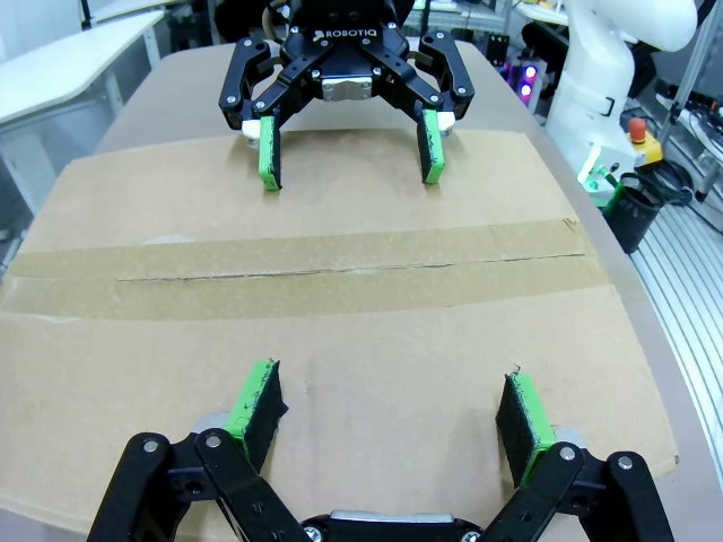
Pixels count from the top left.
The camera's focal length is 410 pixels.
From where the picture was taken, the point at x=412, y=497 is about 126 millimetres away.
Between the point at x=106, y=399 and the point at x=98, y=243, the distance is 100 millimetres.
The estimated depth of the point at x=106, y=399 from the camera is 145 millimetres.
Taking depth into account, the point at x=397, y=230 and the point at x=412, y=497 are 127 millimetres apart.
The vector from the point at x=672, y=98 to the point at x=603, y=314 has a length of 874 millimetres.
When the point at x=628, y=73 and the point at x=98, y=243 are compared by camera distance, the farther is the point at x=628, y=73.
